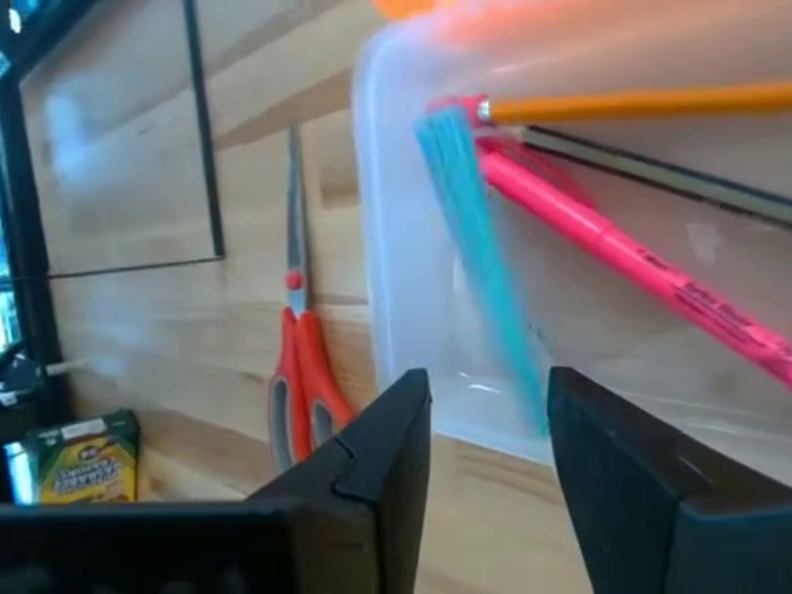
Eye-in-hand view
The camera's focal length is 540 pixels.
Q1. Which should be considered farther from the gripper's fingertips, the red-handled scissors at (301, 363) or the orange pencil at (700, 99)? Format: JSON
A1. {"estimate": "red-handled scissors"}

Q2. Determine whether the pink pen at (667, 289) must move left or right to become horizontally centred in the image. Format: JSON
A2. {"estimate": "left"}

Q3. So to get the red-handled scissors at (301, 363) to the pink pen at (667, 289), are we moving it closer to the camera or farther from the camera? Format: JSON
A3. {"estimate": "closer"}

